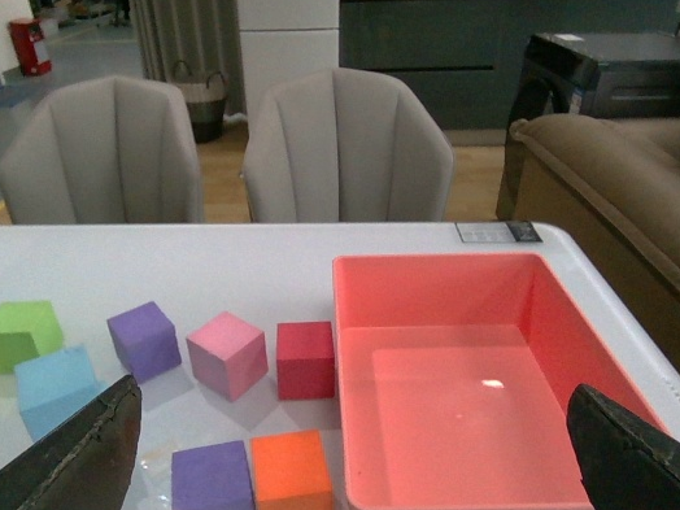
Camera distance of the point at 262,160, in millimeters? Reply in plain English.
The camera is 1075 mm from the point at 262,160.
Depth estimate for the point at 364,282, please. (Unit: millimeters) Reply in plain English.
Roughly 625 mm.
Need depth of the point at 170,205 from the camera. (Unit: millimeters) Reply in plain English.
Close to 1172 mm.
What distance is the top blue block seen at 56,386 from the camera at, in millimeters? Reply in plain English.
460 mm from the camera.
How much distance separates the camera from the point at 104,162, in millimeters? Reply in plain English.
1191 mm from the camera.
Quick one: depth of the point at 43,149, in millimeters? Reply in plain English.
I'd say 1148 mm.
